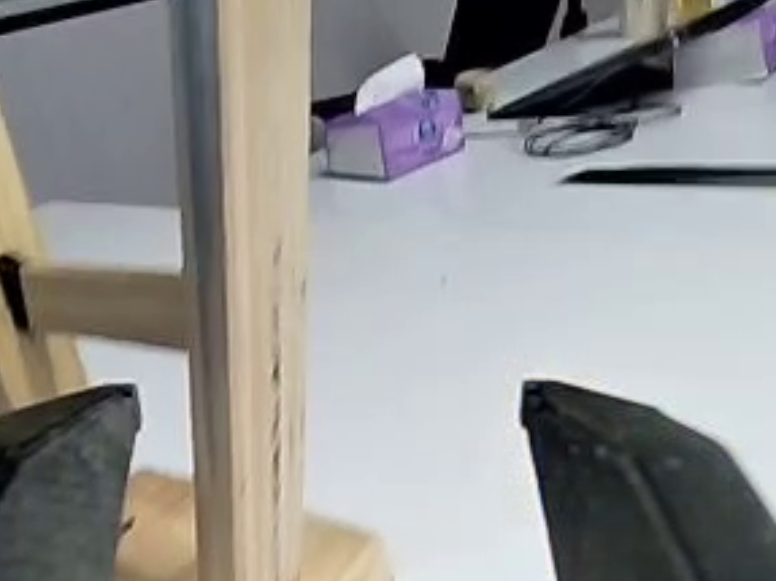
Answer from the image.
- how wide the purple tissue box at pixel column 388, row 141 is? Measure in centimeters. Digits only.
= 7
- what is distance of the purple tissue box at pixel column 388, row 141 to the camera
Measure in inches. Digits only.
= 31
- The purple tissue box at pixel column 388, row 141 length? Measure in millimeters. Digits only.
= 142
